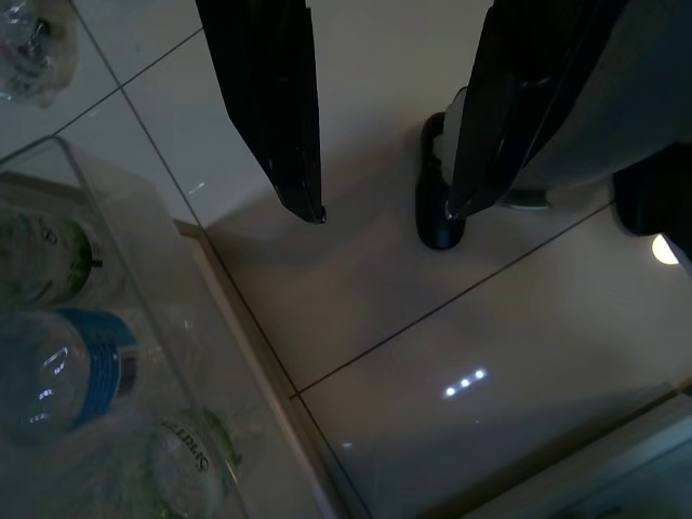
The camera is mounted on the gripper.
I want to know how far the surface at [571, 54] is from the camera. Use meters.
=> The surface at [571, 54] sits about 0.064 metres away.
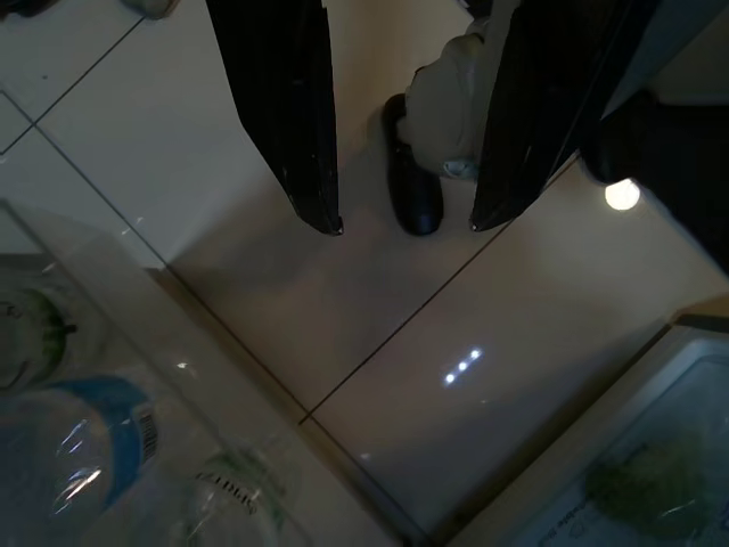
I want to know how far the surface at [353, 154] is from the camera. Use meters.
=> The surface at [353, 154] sits about 0.653 metres away.
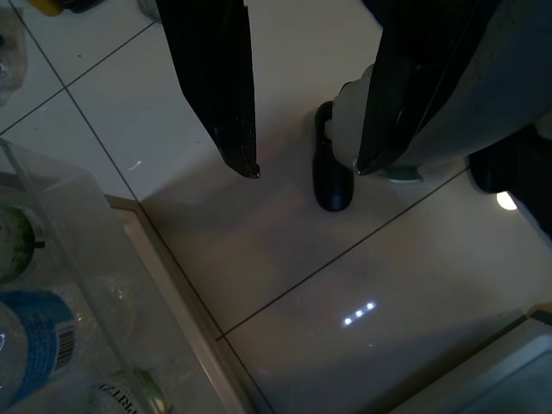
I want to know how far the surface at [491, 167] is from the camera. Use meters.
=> The surface at [491, 167] sits about 0.605 metres away.
